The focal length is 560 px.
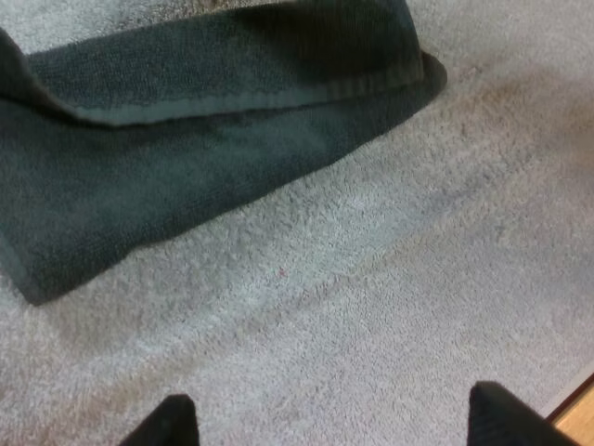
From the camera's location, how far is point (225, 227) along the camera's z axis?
30.5 cm

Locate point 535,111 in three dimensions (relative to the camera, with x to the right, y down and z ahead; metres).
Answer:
(0.163, -0.089, 0.413)

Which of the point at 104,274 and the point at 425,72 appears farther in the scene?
the point at 425,72

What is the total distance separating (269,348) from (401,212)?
0.12 m

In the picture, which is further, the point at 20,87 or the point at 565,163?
the point at 565,163

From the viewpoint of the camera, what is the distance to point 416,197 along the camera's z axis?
1.166ft

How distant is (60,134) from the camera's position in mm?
282

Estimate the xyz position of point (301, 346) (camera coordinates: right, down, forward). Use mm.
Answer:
(-5, 61, 305)

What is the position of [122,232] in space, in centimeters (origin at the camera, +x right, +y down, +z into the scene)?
(-9.2, 0.0, 27.8)

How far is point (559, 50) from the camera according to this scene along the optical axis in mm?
439

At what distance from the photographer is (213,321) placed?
29.1cm

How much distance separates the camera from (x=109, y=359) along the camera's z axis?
269 mm

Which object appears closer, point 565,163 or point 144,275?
point 144,275

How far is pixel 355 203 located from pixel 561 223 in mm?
161

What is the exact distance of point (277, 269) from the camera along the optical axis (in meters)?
0.31

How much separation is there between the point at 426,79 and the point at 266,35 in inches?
4.45

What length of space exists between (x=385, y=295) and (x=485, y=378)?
0.08 metres

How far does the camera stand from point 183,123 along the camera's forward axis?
0.31 m

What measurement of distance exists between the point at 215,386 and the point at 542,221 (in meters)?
0.25

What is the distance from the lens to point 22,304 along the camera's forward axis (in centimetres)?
25.9

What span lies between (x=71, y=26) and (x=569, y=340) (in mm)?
356
